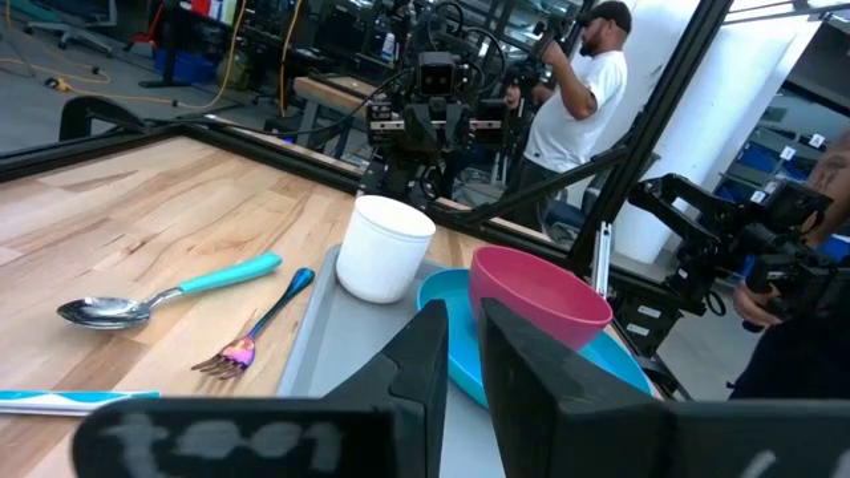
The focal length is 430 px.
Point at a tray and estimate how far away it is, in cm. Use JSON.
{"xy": [349, 325], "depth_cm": 40.3}
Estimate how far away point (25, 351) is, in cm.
26.5
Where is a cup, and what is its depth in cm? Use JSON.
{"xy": [391, 231], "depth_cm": 41.2}
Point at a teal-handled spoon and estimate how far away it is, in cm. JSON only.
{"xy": [96, 312], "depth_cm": 28.5}
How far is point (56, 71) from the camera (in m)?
3.182
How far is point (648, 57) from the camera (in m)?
3.603
